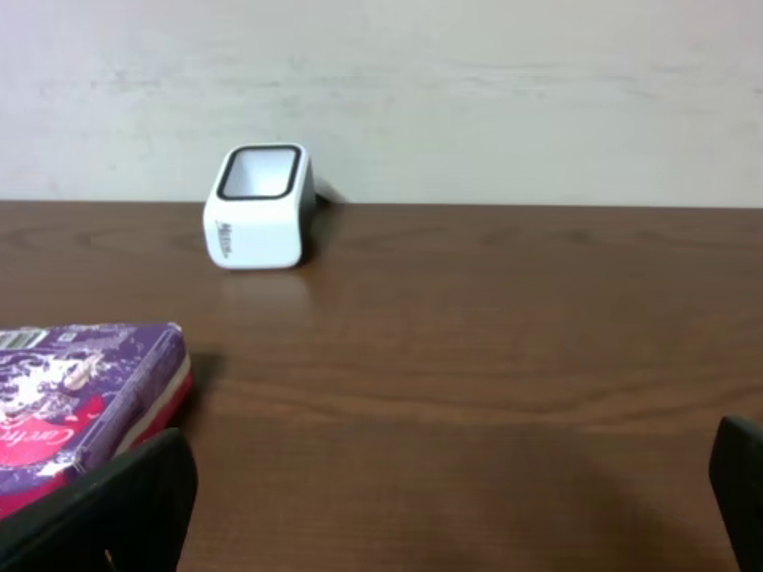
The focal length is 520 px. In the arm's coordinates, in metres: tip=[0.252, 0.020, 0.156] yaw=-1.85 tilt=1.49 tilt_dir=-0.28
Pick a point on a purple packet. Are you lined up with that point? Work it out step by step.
Purple packet: pixel (48, 421)
Where the gripper would land if it went straight down: below the image
Gap right in the image ≈ -0.198 m
Gap up in the image ≈ 0.119 m
Image right, in the arm's axes = (cos(yaw), sin(yaw)) = (cos(-1.85), sin(-1.85)) = (-0.276, -0.961)
Image up, in the arm's axes = (-sin(yaw), cos(yaw)) = (0.961, -0.276)
Move = gap right · image right + gap up · image up = -0.198 · (-0.276, -0.961) + 0.119 · (0.961, -0.276) = (0.169, 0.157) m
New position = tip + move = (0.252, 0.020) + (0.169, 0.157) = (0.421, 0.177) m
Distance to move = √(0.169² + 0.157²) = 0.231 m
Lined up (within 0.02 m)? 0.231 ≥ 0.02, so no
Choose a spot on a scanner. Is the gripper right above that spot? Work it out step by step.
Scanner: pixel (261, 207)
Where the gripper would land if it went straight down: below the image
Gap right in the image ≈ -0.168 m
Gap up in the image ≈ 0.372 m
Image right, in the arm's axes = (cos(yaw), sin(yaw)) = (cos(-1.85), sin(-1.85)) = (-0.276, -0.961)
Image up, in the arm's axes = (-sin(yaw), cos(yaw)) = (0.961, -0.276)
Move = gap right · image right + gap up · image up = -0.168 · (-0.276, -0.961) + 0.372 · (0.961, -0.276) = (0.404, 0.059) m
New position = tip + move = (0.252, 0.020) + (0.404, 0.059) = (0.656, 0.079) m
Distance to move = √(0.404² + 0.059²) = 0.408 m
Lined up (within 0.02 m)? 0.408 ≥ 0.02, so no
